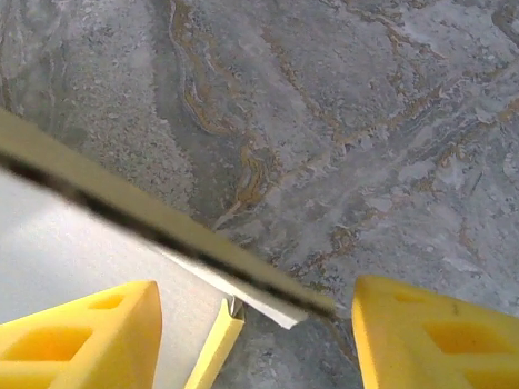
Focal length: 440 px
Query: Sideways and up-down adjustment to point the claw at the yellow strip at (225, 331)?
Result: 1.3 cm to the left, 8.4 cm down.
Query: Would the hand remain short of the yellow strip at (225, 331) following a 3 cm forward move along its axis?
Result: Yep.
